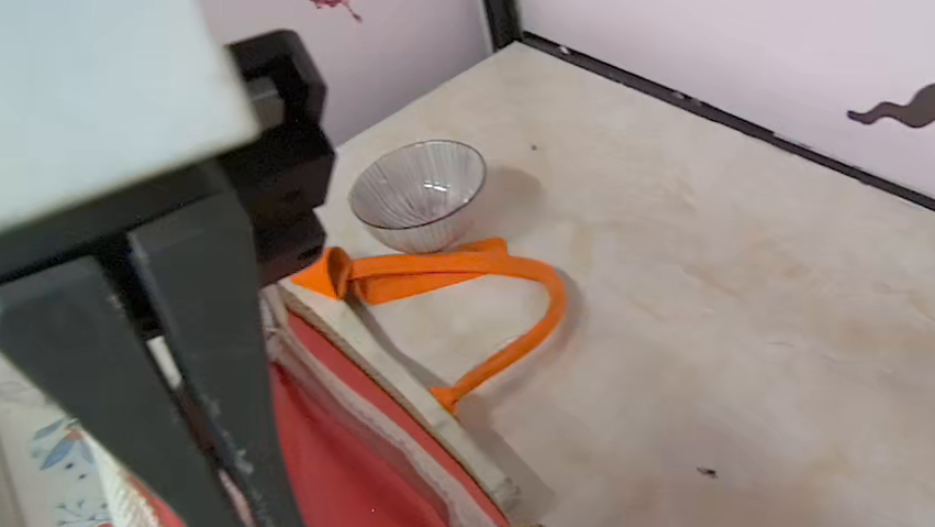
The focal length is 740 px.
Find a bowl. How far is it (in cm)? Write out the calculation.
Location: (411, 198)
Endpoints: (366, 169), (469, 214)
Size in pixels = √((469 − 366)² + (214 − 169)²) = 112 px
True size ≈ 9.6 cm
Depth = focal length × true size / size in pixels = 740 × 9.6 / 112 = 63.4 cm
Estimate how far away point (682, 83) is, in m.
0.762
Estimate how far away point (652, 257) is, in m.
0.601
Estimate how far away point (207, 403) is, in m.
0.143
